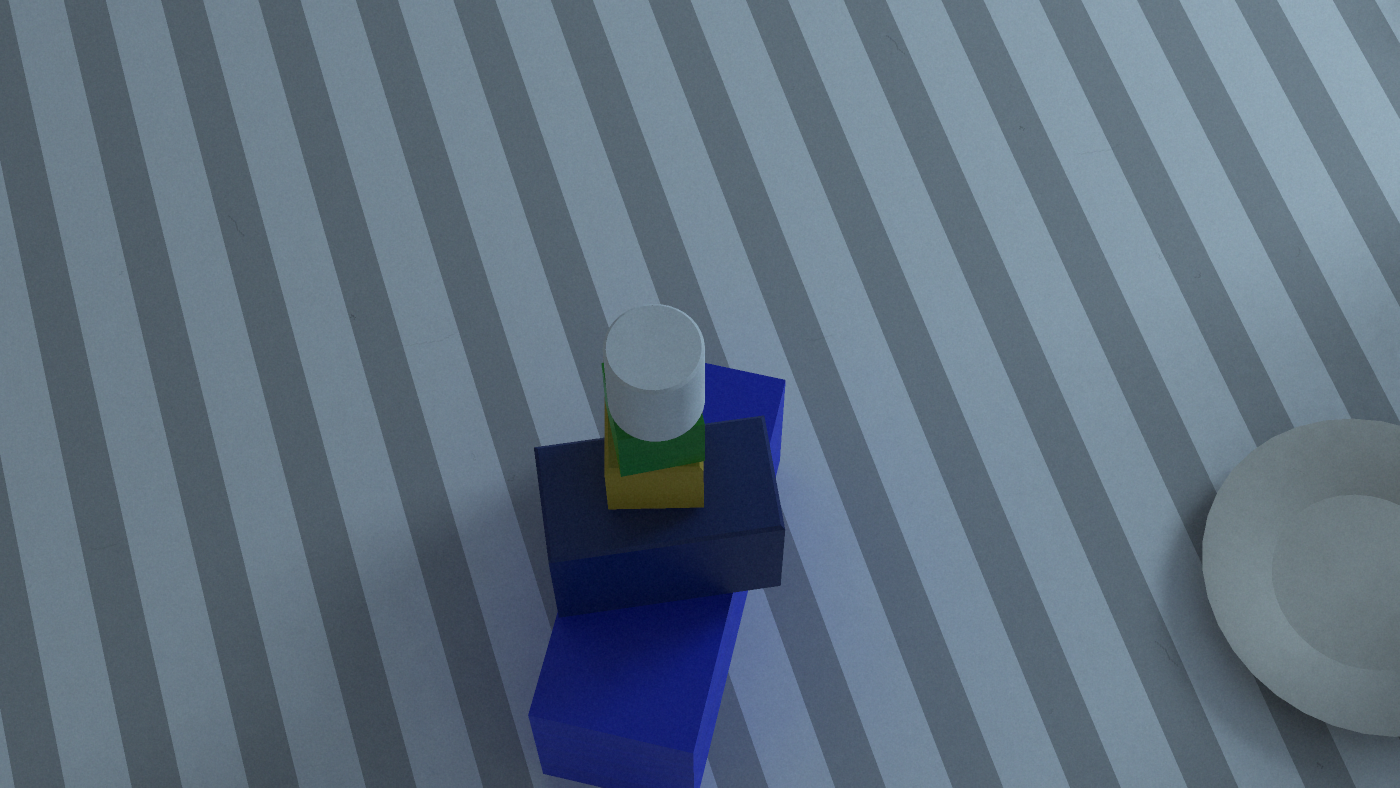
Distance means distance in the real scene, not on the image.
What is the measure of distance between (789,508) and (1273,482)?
207 millimetres

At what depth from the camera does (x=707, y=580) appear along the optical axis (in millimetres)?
791

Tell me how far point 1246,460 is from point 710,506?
0.27 meters

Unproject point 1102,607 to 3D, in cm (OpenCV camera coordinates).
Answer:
(17.0, 9.0, 88.8)

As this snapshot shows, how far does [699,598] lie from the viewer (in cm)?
80.7

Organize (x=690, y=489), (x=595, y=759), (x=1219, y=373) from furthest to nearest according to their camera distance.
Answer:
(x=1219, y=373) → (x=595, y=759) → (x=690, y=489)

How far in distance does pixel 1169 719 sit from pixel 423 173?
1.369 ft

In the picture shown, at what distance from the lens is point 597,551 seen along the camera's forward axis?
0.75 m

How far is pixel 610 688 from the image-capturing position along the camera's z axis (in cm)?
79.1

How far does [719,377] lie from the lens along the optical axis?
0.85m

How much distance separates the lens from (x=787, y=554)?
89.9cm

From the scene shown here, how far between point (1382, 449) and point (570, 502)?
1.216 ft

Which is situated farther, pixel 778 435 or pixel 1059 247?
pixel 1059 247

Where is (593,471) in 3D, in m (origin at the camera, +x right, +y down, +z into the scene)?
(-0.039, 0.028, 0.766)

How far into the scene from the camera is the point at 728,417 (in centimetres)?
84.1

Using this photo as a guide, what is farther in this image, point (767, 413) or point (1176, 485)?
point (1176, 485)

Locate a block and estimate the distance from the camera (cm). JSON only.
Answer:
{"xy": [662, 539], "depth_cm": 75.4}

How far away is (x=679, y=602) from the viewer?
0.81 metres
